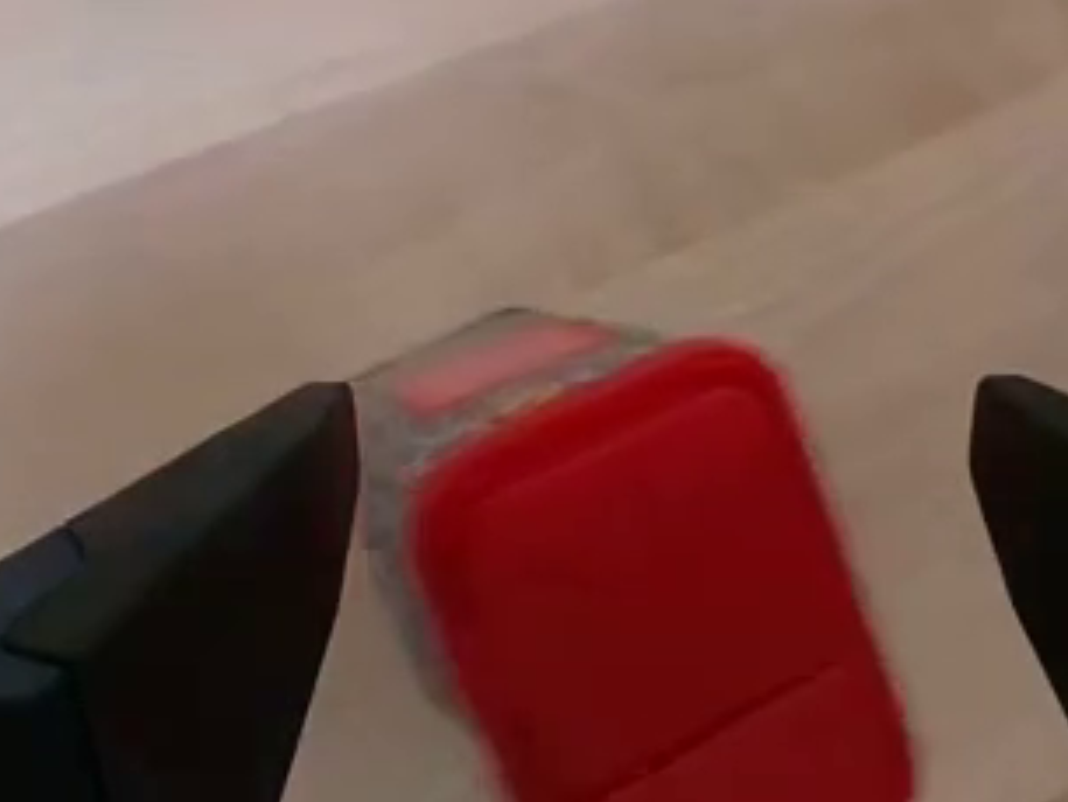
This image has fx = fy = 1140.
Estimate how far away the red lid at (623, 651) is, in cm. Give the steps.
Real size ≈ 4.6 cm
Edge pixels: (469, 708), (847, 571)
Apparent size = √((847 - 469)² + (708 - 571)²) = 402 px
Depth = focal length · real size / apparent size = 1140 · 4.6 / 402 = 13.0 cm
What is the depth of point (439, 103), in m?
0.199
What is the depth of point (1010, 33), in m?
0.234
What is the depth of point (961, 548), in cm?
23.3
